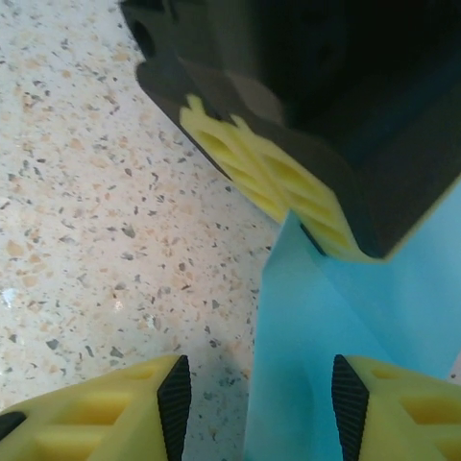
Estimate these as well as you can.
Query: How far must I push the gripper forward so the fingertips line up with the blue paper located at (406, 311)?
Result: 1.6 inches or so.
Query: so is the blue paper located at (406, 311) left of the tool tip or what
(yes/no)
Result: no
